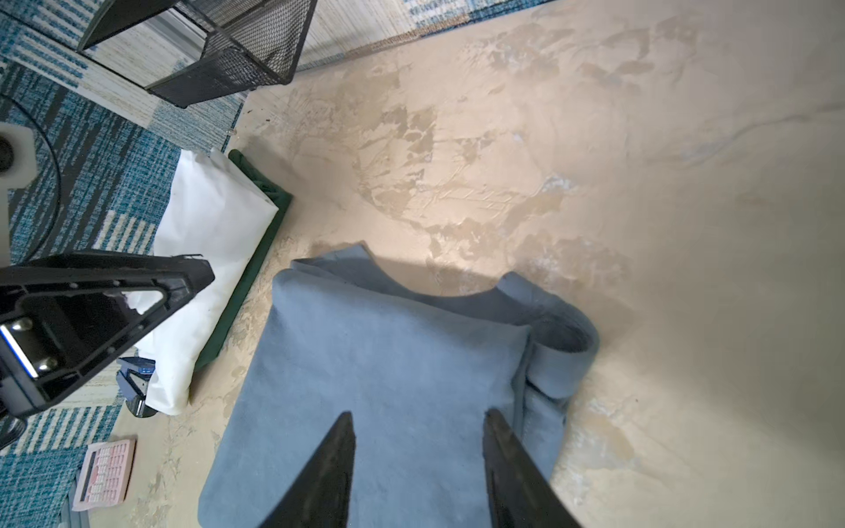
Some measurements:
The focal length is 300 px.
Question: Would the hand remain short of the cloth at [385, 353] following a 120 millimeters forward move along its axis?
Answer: no

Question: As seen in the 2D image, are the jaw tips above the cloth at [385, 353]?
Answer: no

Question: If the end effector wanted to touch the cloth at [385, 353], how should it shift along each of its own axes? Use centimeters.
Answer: left: 1.8 / down: 4.6 / forward: 8.2

